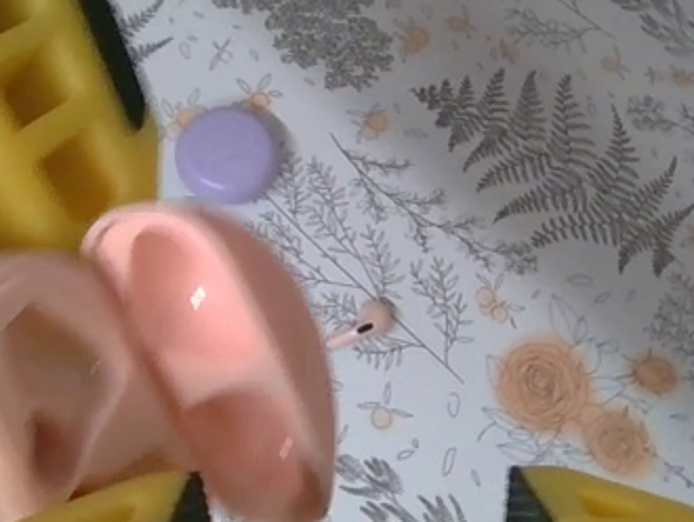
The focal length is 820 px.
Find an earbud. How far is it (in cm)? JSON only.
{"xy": [373, 323], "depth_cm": 37.2}
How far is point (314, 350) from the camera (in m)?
0.099
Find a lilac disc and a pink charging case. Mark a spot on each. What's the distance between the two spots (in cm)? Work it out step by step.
Lilac disc: pixel (228, 148), depth ≈ 38.9 cm
Pink charging case: pixel (162, 348), depth ≈ 9.6 cm
Gap across the image ≈ 5.3 cm
Depth gap = 38.9 - 9.6 = 29.3 cm
Distance = sqrt(gap across the image^2 + depth gap^2) = sqrt(5.3^2 + 29.3^2) = 29.8 cm
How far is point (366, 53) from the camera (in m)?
0.444
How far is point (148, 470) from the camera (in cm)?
9.5
